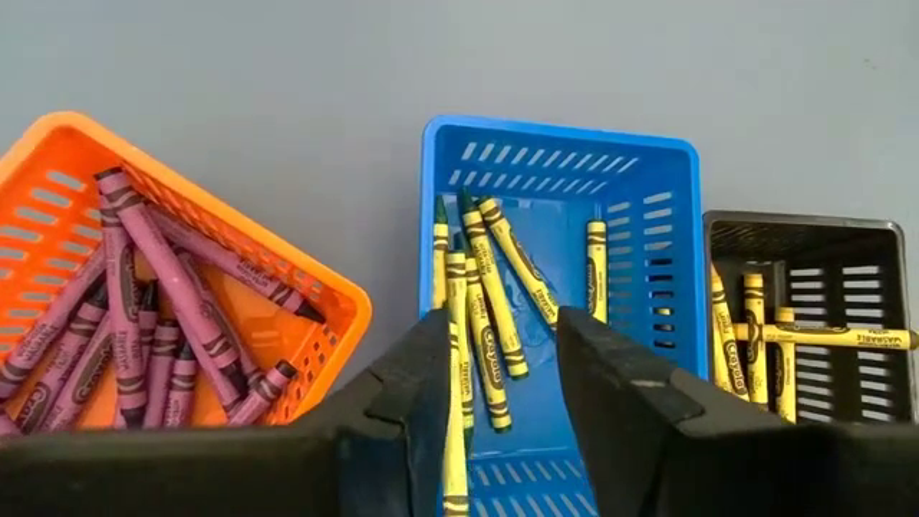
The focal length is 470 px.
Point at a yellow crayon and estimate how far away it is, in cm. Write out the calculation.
Pixel: (483, 336)
Edge pixels: (468, 260), (502, 431)
Span in the image = sqrt((502 - 468)**2 + (431 - 260)**2) = 174 px
Physical span ~ 7.8 cm
Depth = focal length * physical span / span in the image = 470 * 7.8 / 174 = 21.1 cm
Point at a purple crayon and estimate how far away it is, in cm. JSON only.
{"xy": [253, 407], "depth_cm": 17.8}
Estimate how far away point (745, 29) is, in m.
0.27
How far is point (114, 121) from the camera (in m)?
0.19
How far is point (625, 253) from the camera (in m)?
0.22
